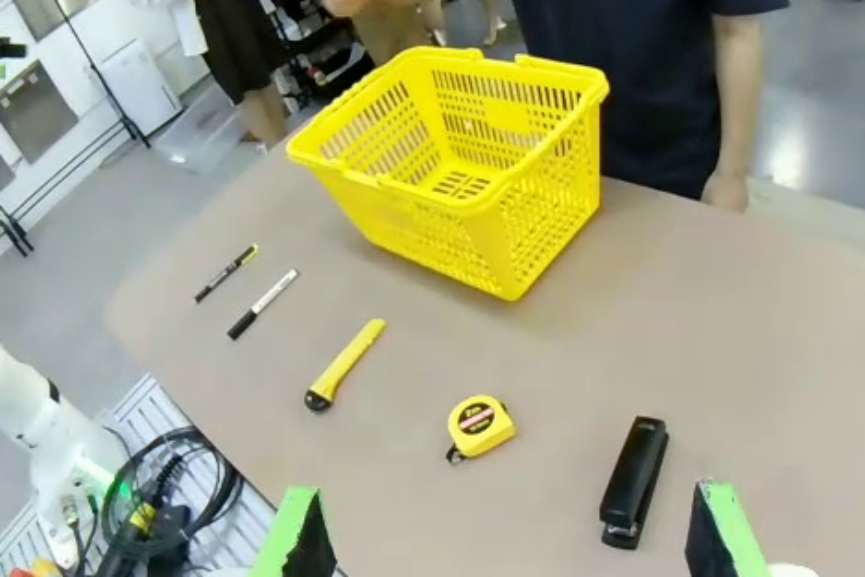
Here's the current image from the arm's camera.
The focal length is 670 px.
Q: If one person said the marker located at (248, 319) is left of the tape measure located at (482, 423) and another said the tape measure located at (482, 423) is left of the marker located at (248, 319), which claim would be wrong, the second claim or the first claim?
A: the second claim
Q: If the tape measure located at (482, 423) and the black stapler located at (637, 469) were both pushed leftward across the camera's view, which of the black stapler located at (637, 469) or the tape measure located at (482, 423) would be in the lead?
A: the tape measure
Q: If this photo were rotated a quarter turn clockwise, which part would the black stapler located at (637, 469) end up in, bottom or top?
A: bottom
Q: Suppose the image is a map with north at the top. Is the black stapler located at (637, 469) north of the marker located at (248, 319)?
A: no
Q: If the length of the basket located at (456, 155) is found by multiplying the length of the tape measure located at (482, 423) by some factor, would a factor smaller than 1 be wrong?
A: yes
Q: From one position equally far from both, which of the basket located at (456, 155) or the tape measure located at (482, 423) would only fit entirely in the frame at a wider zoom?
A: the basket
